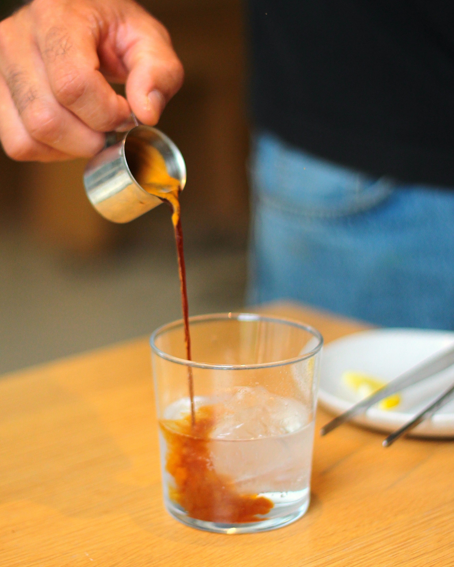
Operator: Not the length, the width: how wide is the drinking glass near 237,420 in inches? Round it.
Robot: Roughly 3 inches.
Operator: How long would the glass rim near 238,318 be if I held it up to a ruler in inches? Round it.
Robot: It's 3 inches long.
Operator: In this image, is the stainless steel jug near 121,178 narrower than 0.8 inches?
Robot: no
